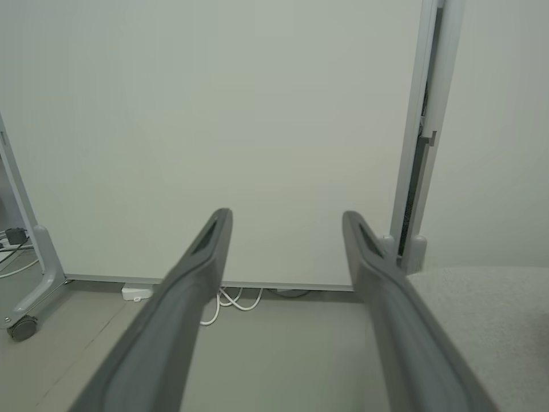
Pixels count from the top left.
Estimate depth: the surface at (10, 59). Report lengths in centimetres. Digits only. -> 62.6
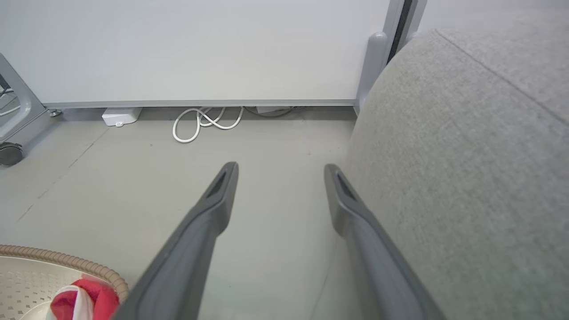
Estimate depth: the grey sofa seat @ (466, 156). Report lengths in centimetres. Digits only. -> 10.7
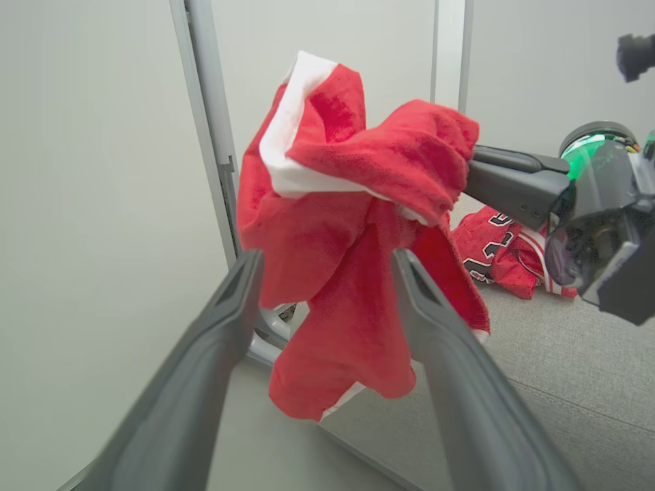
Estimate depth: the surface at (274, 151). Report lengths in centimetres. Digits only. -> 12.7
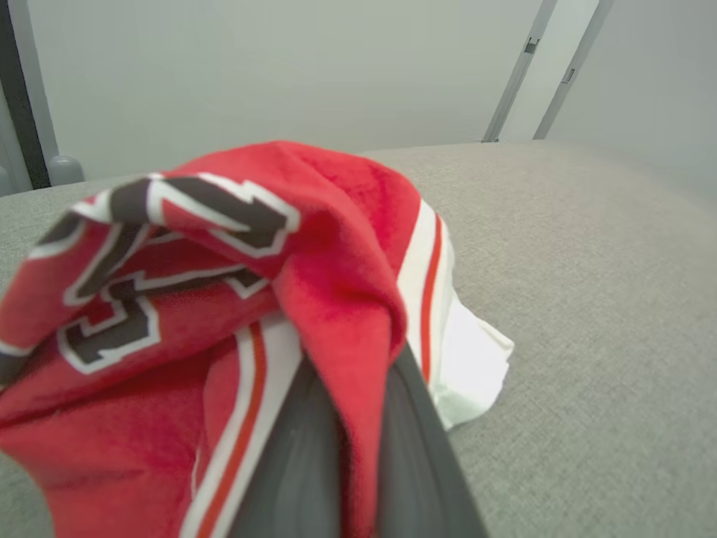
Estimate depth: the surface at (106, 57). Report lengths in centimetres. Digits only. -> 44.3
